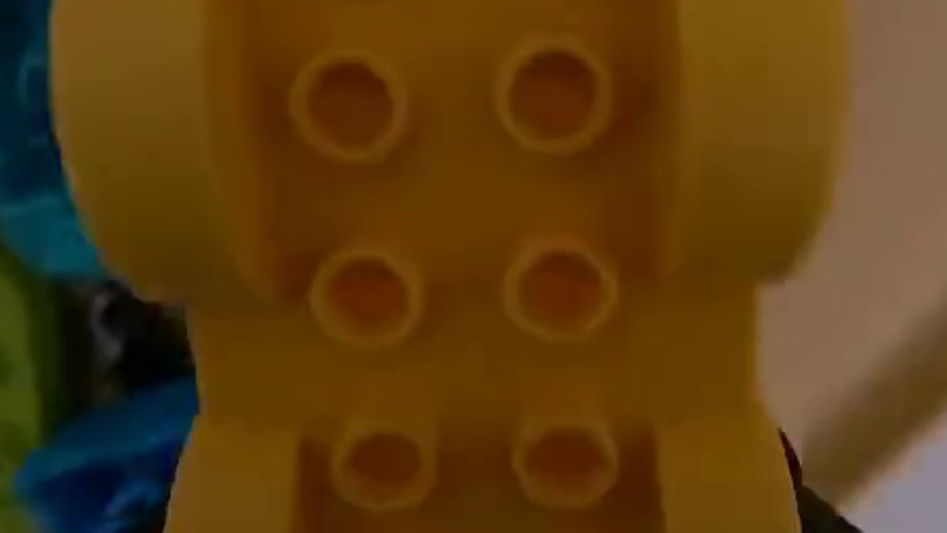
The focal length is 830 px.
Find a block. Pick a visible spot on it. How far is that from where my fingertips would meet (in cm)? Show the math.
Where the fingertips would meet: at (487, 519), depth ≈ 9.5 cm
Block: at (468, 184), depth ≈ 6.8 cm
Ahead = object depth − fingertip depth = 6.8 − 9.5 = -2.7 cm
Right of the fingertips ≈ -0.2 cm
Down from the fingertips ≈ -3.7 cm
Distance = √(ahead² + right² + down²) = √((-2.7)² + (-0.2)² + (-3.7)²) = 4.6 cm
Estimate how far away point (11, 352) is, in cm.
13.2
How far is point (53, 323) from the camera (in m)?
0.134
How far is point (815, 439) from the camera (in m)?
0.151
